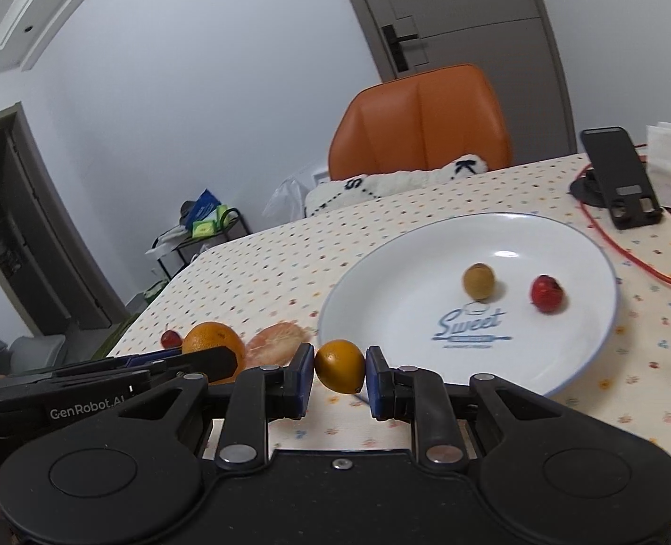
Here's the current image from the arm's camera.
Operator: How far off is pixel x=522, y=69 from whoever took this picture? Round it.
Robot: About 1.27 m
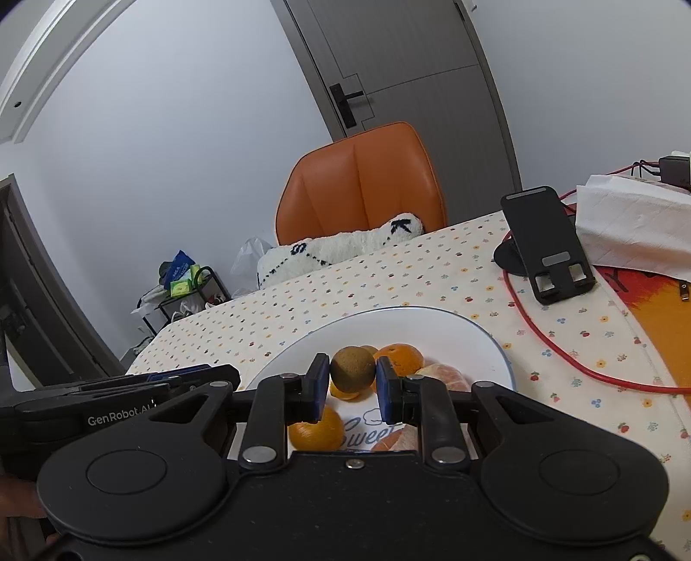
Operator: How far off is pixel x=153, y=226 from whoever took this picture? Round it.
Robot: About 1.78 m
